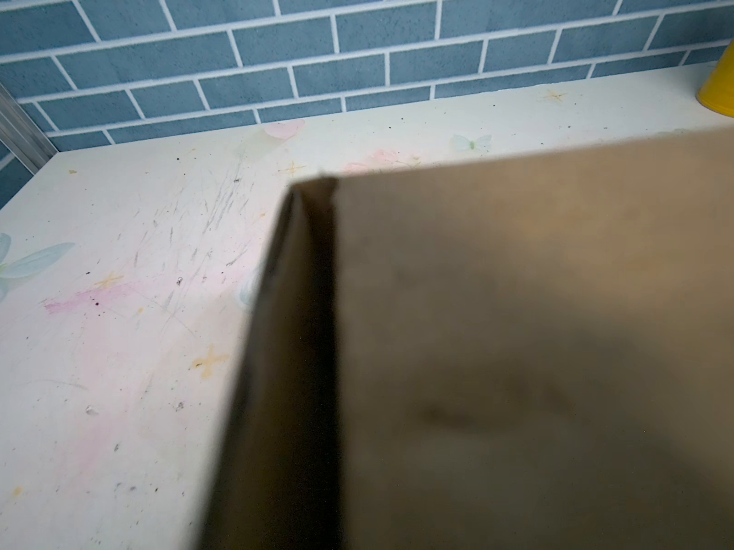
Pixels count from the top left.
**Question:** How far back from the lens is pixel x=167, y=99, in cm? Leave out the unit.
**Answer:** 44

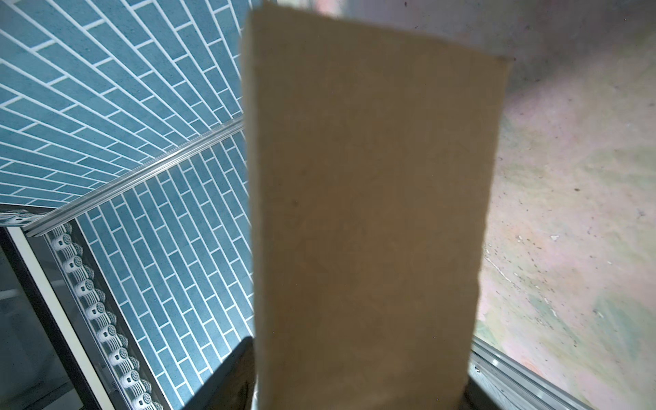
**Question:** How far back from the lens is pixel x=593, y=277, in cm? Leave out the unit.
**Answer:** 17

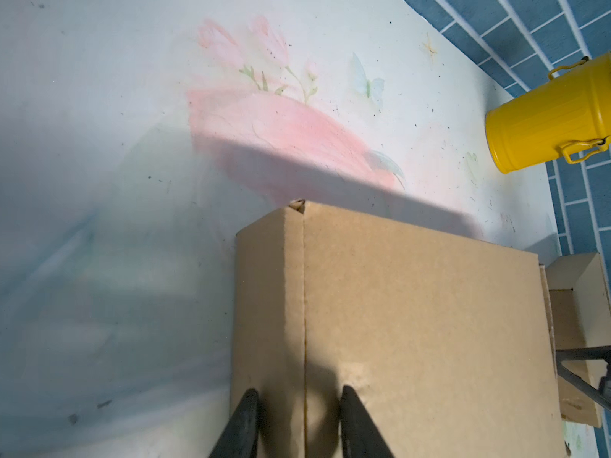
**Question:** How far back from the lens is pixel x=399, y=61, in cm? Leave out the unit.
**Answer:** 27

